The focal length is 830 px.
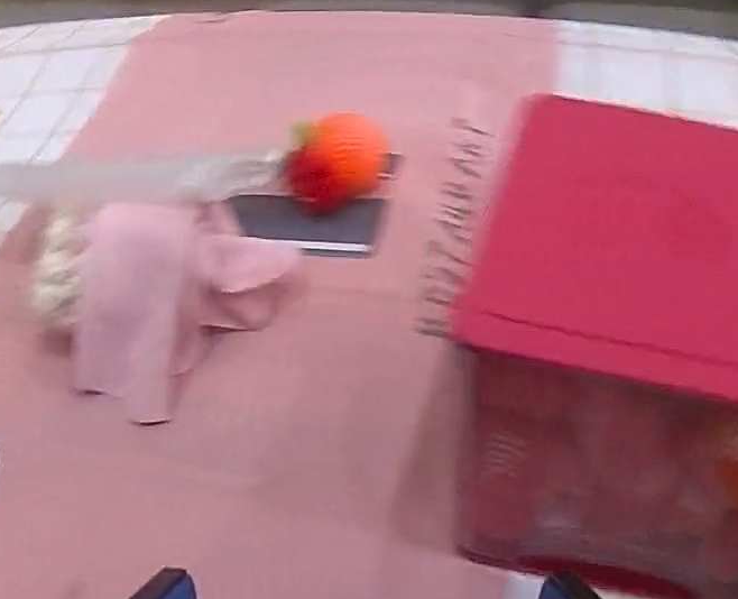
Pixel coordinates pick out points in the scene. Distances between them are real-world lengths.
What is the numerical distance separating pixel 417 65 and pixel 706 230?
319 mm

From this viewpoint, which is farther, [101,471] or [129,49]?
[129,49]

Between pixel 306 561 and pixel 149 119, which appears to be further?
pixel 149 119

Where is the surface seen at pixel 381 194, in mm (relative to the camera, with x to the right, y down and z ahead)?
(6, -54, 429)

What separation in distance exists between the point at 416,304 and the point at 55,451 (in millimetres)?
169

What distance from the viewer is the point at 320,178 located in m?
0.407

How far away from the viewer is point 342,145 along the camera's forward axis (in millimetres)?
407

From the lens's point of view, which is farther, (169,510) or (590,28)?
(590,28)

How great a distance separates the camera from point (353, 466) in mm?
318

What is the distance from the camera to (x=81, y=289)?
34.8 centimetres

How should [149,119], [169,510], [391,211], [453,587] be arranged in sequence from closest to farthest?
[453,587]
[169,510]
[391,211]
[149,119]

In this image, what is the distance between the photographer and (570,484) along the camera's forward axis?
9.56 inches

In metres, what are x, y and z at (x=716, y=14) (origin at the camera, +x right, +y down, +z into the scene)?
(0.258, -0.220, 0.570)

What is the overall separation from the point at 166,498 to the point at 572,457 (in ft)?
0.536

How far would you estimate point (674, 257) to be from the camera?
0.220m

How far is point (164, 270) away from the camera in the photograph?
344 mm

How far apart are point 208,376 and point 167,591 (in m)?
0.242

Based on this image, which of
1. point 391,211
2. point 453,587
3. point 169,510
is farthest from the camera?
point 391,211

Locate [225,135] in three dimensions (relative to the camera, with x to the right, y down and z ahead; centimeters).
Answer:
(-8.3, -9.6, 48.1)

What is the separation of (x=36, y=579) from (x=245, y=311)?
14.6cm

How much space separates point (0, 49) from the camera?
599 millimetres

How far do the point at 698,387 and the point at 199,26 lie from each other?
48.5 cm

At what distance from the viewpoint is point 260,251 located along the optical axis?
36.6cm
